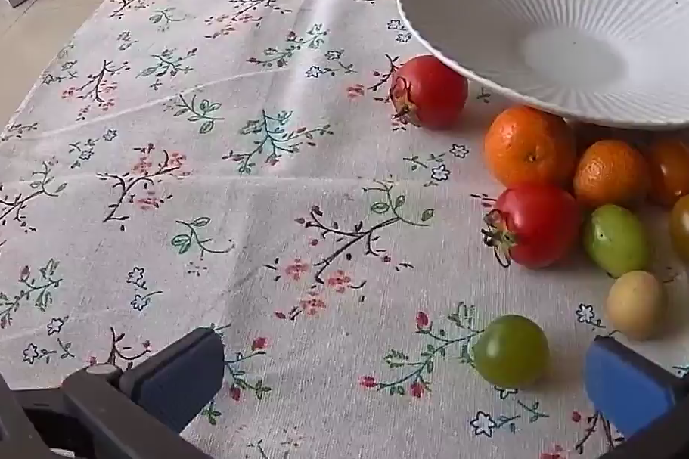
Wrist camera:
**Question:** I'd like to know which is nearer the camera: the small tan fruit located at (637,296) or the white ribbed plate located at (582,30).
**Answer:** Of the small tan fruit located at (637,296) and the white ribbed plate located at (582,30), the camera is closer to the small tan fruit.

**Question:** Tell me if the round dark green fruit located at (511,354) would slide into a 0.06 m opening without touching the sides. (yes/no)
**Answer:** yes

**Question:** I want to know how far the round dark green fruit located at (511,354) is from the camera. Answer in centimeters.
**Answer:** The z-distance from the camera to the round dark green fruit located at (511,354) is 19.5 cm.

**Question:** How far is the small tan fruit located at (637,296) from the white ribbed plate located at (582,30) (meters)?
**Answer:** The straight-line distance between the small tan fruit located at (637,296) and the white ribbed plate located at (582,30) is 0.200 m.

